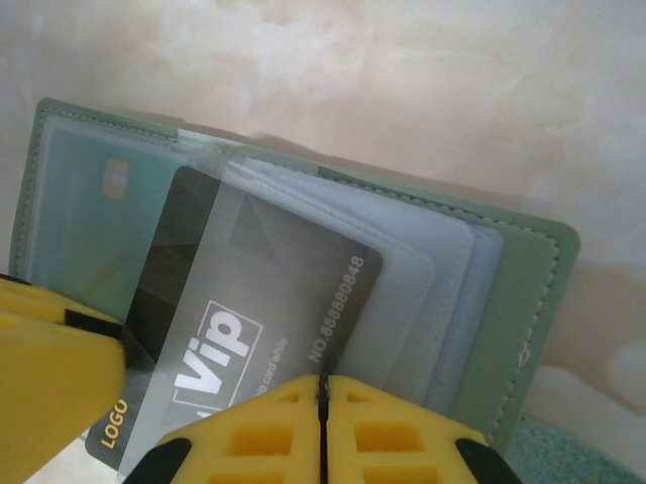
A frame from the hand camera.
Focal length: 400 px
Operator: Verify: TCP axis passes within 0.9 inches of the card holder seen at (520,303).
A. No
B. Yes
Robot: A
